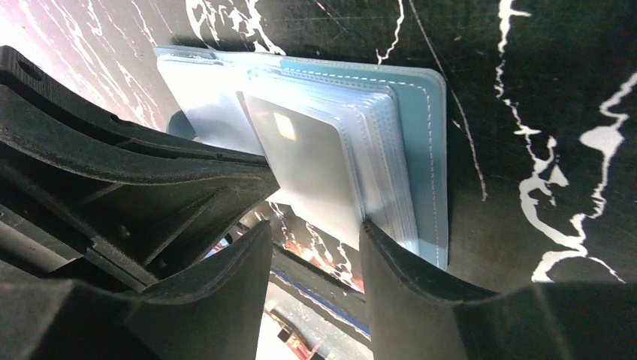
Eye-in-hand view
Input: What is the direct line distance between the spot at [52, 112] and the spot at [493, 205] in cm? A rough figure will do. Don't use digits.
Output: fifteen centimetres
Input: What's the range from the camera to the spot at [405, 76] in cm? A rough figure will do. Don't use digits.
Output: nine centimetres
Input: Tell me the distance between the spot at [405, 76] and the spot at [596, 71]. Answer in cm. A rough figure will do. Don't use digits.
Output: four centimetres
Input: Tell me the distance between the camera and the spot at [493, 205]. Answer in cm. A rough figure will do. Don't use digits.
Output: eleven centimetres
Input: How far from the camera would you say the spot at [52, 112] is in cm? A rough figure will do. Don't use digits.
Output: eleven centimetres
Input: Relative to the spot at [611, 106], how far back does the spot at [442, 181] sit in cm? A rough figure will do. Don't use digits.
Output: four centimetres
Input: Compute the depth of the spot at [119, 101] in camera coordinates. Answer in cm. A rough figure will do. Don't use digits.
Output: thirty-three centimetres
